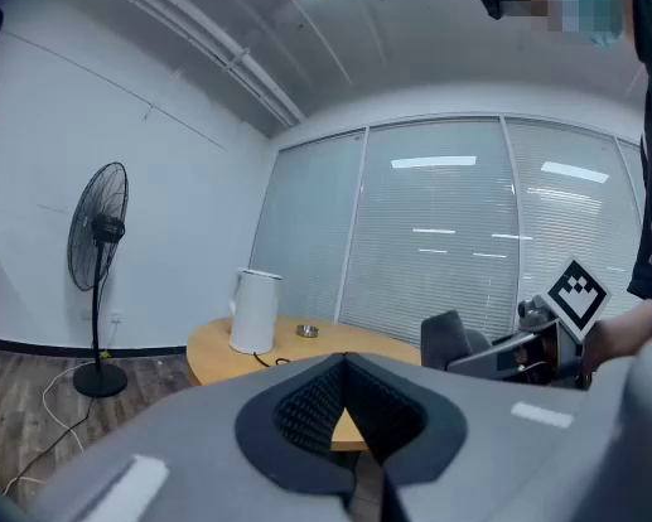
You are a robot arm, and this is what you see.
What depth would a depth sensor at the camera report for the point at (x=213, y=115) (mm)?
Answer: 1597mm.
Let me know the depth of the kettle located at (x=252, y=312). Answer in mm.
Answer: 562mm.
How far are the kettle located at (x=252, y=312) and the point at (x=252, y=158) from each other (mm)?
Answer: 2156mm.
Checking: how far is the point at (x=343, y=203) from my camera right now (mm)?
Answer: 1473mm.
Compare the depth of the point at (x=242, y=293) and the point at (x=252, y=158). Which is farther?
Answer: The point at (x=252, y=158).
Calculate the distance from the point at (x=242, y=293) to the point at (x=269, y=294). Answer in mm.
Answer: 84mm.
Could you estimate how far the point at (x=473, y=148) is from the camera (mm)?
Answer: 996mm.
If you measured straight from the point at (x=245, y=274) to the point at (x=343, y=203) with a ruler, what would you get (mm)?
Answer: 1093mm.
